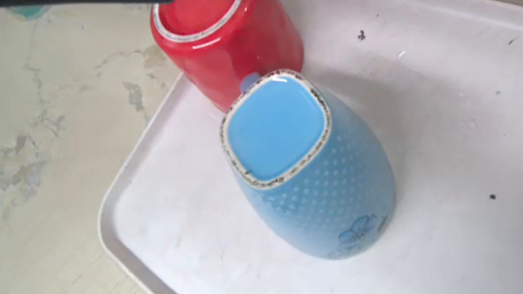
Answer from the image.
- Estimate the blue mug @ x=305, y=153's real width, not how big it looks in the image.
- Around 6.9 centimetres.
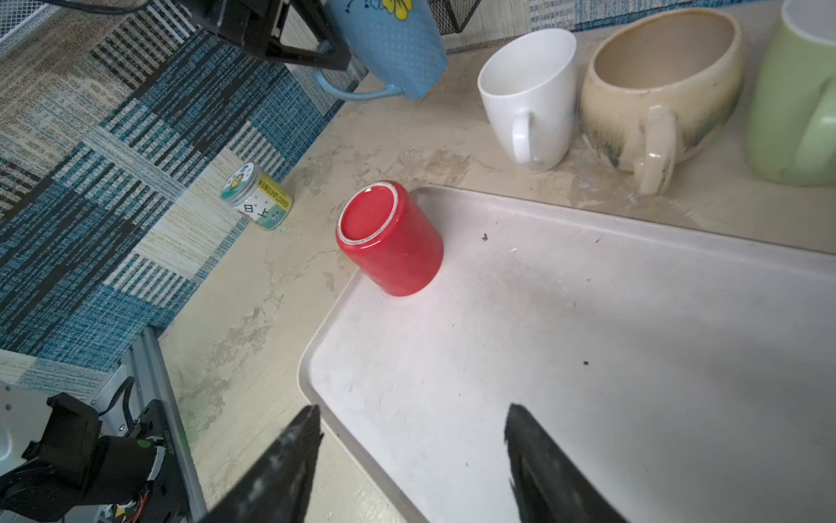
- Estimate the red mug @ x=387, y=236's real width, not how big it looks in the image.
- Around 8.1 centimetres.
